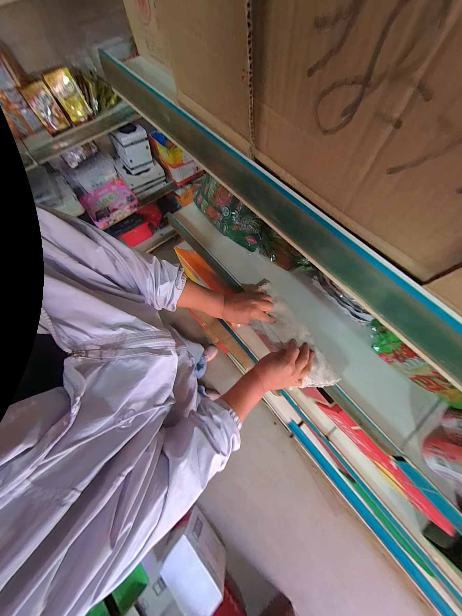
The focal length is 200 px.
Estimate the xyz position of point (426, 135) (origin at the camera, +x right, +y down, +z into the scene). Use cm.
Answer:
(11.7, -10.3, 11.8)

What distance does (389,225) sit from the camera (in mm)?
169

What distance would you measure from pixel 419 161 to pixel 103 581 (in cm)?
38.6

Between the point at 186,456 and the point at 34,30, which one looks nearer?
the point at 186,456

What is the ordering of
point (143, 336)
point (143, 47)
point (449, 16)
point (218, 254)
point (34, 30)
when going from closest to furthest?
point (449, 16)
point (143, 336)
point (143, 47)
point (218, 254)
point (34, 30)

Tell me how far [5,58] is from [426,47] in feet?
4.458

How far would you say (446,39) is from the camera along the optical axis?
0.305 feet

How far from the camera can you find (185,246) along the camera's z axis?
2.331 ft

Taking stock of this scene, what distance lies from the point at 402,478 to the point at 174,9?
928 millimetres

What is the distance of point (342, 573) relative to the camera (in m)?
0.906

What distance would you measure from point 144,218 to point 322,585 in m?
2.181

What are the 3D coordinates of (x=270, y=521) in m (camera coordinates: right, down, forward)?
(0.207, 1.110, 1.024)

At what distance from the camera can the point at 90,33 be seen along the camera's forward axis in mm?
795

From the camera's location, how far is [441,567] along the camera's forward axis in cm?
56.5

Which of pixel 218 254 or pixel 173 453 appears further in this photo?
pixel 218 254

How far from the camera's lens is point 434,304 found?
0.553 feet

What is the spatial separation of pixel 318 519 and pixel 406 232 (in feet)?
4.698

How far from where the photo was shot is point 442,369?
0.596 feet

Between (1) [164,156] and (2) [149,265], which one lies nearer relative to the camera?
(2) [149,265]

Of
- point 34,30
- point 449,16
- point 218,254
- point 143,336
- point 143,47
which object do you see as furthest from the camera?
point 34,30

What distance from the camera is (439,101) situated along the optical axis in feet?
0.346

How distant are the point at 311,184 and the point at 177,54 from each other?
25.4 centimetres

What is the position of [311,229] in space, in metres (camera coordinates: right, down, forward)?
(0.089, -0.088, 0.218)
